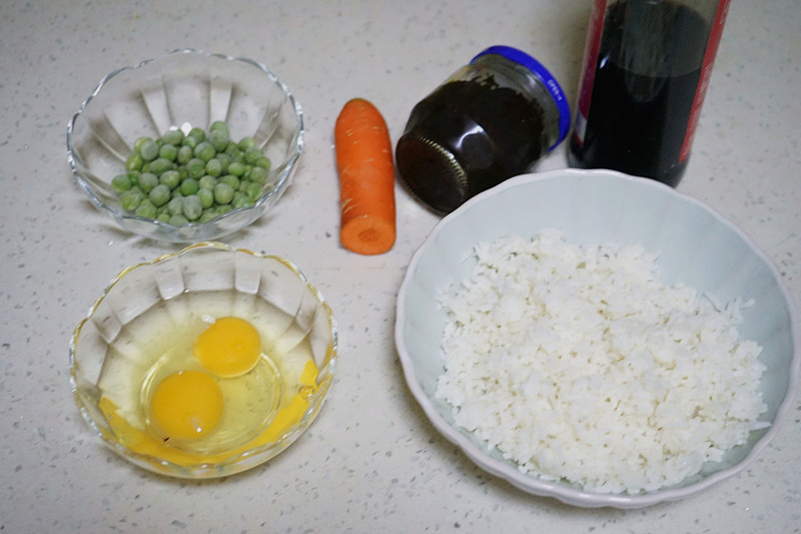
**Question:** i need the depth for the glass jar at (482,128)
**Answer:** 0.648 m

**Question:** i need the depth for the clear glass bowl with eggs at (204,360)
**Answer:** 0.623 m

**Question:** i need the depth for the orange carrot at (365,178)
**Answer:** 0.675 m

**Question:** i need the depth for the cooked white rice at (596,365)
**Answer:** 0.602 m

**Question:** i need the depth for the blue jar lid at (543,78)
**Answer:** 0.666 m

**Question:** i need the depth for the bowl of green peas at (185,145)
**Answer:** 0.701 m

